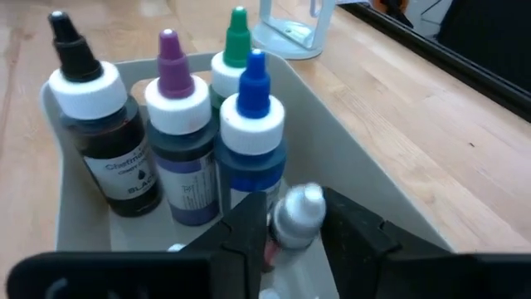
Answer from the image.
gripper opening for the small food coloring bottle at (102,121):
3.1 centimeters
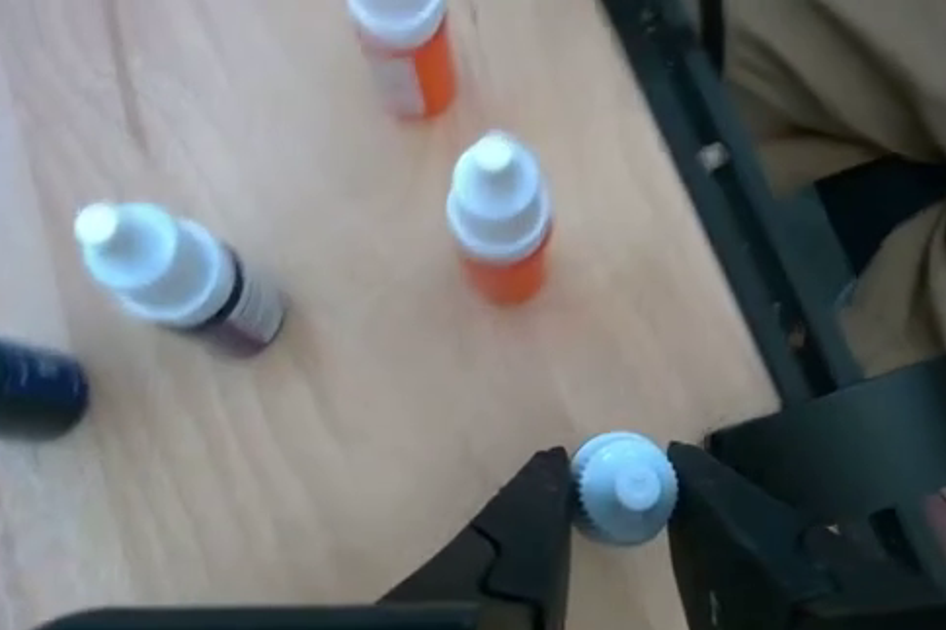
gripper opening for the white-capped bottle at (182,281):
1.8 centimeters
